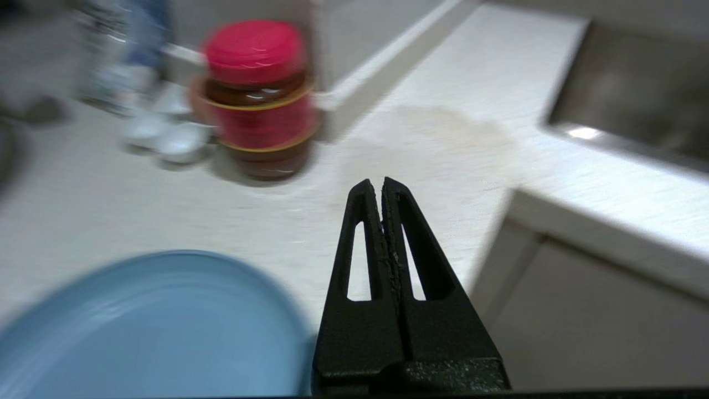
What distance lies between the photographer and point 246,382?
220 millimetres

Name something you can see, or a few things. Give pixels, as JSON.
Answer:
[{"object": "plate", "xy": [144, 327]}, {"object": "red-lidded jar", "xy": [257, 100]}]
